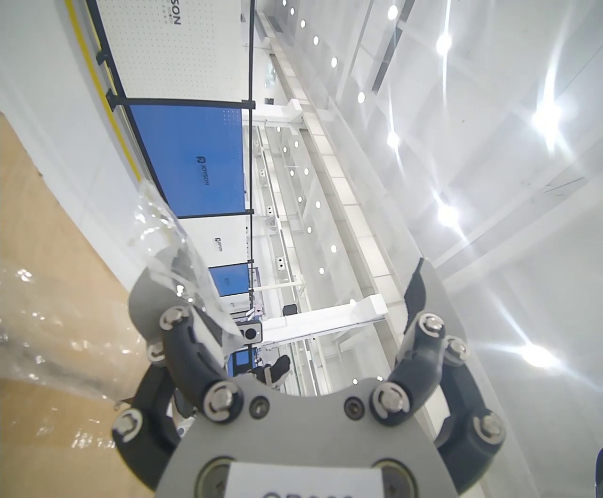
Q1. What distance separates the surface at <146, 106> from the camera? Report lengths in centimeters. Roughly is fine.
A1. 185 centimeters

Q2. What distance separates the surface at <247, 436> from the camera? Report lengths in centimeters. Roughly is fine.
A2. 5 centimeters

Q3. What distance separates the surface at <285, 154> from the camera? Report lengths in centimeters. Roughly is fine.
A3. 818 centimeters

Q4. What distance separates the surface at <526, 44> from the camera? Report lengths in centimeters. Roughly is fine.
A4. 256 centimeters

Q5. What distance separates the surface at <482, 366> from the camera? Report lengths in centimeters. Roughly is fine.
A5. 369 centimeters

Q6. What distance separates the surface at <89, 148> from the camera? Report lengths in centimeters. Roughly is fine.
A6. 148 centimeters

